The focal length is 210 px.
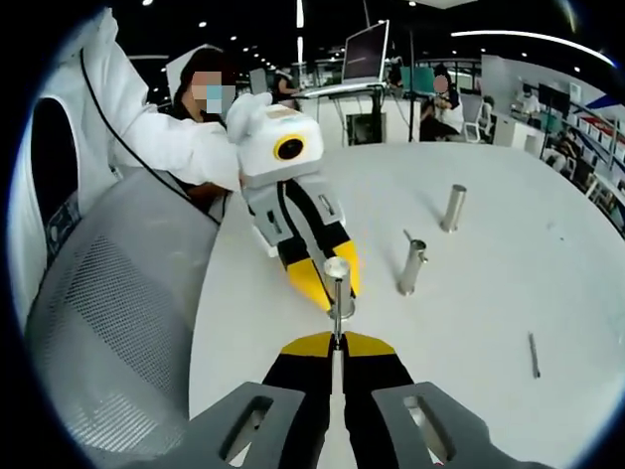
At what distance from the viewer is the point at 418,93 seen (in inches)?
52.36

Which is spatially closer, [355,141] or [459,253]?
[459,253]

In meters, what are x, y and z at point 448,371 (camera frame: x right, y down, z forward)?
(0.109, 0.112, 0.118)

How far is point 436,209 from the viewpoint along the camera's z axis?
0.912ft

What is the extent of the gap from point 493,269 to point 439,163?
31.8 cm

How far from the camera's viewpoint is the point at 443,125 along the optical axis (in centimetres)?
168.5

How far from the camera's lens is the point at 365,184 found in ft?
1.183

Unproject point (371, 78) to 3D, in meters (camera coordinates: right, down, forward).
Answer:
(0.179, -0.513, 0.526)

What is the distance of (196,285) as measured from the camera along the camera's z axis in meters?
0.250

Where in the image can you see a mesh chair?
(105, 306)

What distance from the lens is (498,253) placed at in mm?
193

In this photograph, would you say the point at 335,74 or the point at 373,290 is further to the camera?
the point at 335,74

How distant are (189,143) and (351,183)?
276mm

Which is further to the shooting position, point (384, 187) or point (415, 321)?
point (384, 187)

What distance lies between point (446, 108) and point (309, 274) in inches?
93.85

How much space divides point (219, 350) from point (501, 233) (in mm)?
389

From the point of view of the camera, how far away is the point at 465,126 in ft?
5.274

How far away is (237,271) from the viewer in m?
0.243
